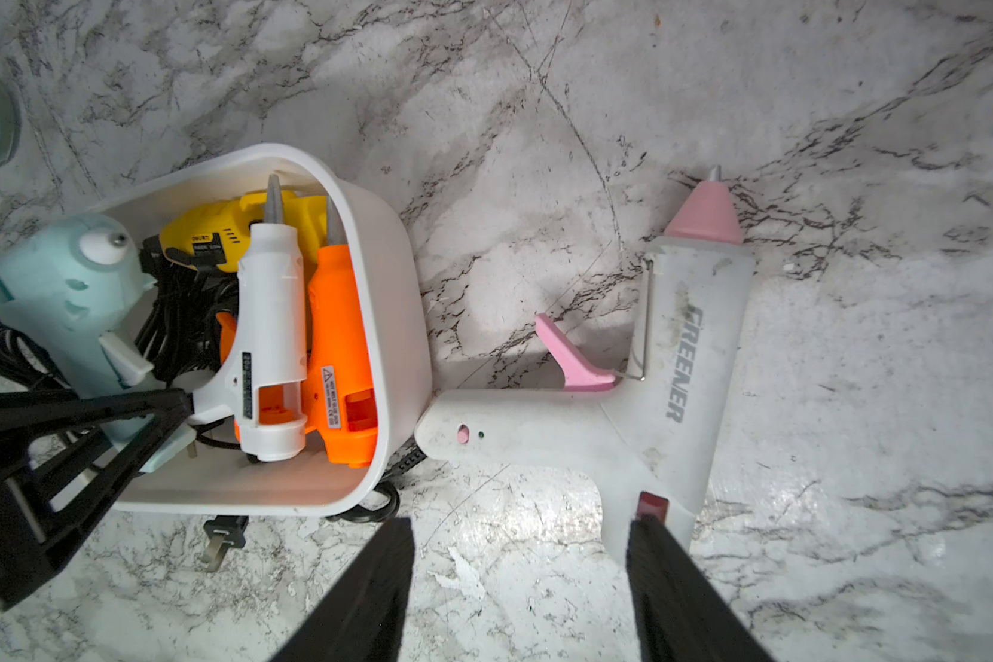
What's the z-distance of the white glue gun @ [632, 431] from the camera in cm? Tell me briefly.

I'd estimate 16.9 cm.

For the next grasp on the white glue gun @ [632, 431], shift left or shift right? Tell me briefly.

Right, I think.

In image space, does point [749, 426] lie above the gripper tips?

Yes.

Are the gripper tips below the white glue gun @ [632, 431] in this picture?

Yes.

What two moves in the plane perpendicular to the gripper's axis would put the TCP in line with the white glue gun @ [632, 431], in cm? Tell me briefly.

Shift 4.6 cm right and 2.8 cm down.

